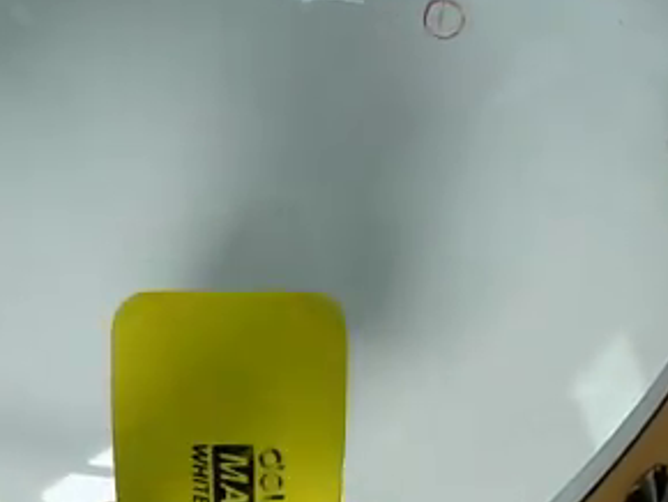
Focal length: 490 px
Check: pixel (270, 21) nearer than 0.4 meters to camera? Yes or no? Yes
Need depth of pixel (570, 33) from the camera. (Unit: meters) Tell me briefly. Measured from the camera, pixel (570, 33) is 0.285 meters away.
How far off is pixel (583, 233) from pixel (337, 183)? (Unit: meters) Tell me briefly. A straight line from pixel (337, 183) to pixel (583, 233) would be 0.150 meters long.
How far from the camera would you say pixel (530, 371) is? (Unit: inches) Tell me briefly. Relative to the camera, pixel (530, 371) sits at a depth of 9.2 inches.
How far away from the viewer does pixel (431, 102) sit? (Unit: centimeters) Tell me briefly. From where the picture was taken, pixel (431, 102) is about 24.2 centimeters away.
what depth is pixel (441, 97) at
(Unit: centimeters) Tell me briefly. Along the camera's viewing axis, pixel (441, 97) is 24.4 centimeters out.
